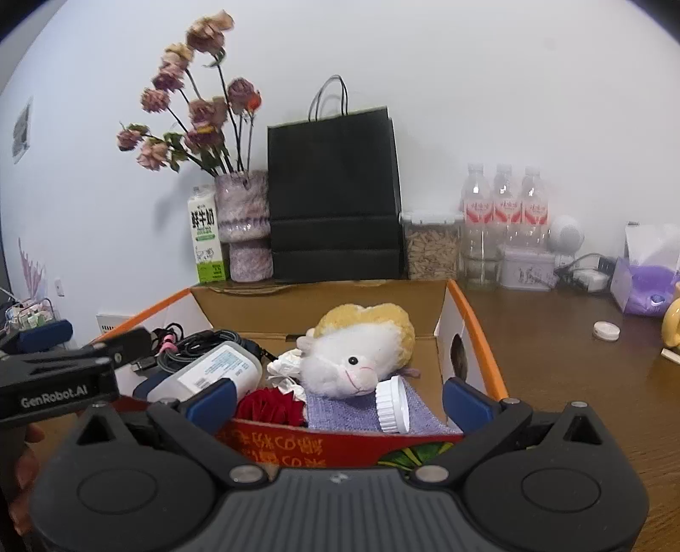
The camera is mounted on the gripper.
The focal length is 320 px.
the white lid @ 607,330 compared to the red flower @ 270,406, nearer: The red flower.
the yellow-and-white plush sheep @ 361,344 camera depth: 0.240 metres.
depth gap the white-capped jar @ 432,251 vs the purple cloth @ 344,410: 0.348 metres.
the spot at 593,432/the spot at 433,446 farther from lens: The spot at 433,446.
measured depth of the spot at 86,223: 0.945 metres.
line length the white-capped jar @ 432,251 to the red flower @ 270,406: 0.451 metres.
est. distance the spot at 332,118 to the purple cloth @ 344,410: 0.535 metres.
